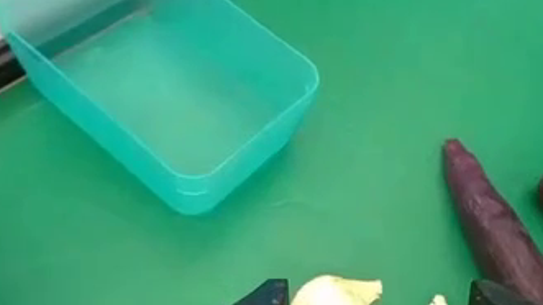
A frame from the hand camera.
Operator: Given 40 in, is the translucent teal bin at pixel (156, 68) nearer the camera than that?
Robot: Yep.
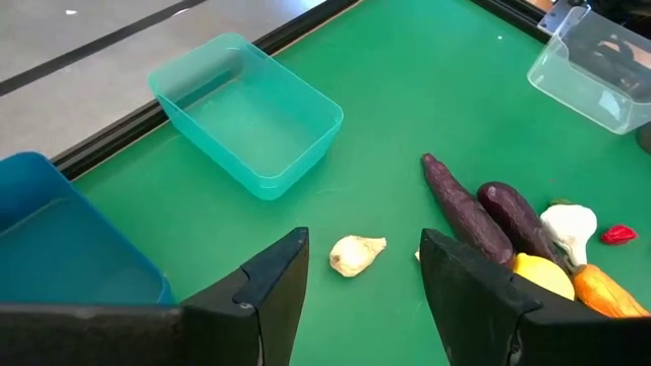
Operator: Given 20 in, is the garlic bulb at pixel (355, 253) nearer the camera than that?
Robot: Yep.
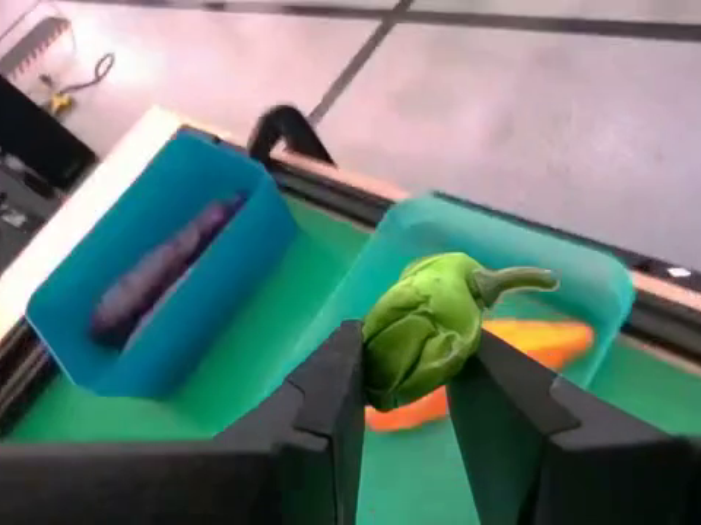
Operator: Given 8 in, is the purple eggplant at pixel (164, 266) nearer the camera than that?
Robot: Nope.
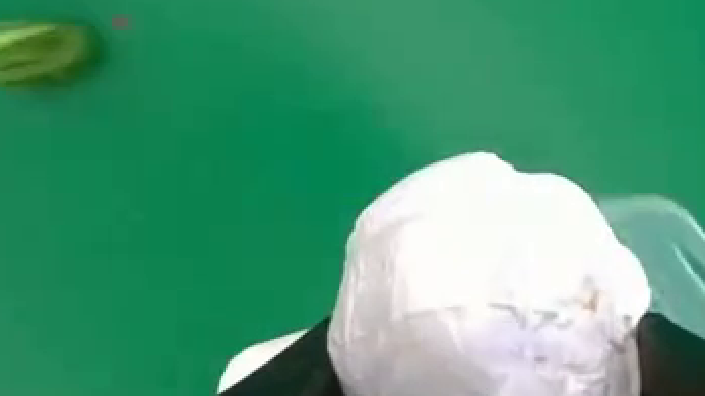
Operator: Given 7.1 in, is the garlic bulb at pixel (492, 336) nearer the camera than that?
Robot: Yep.
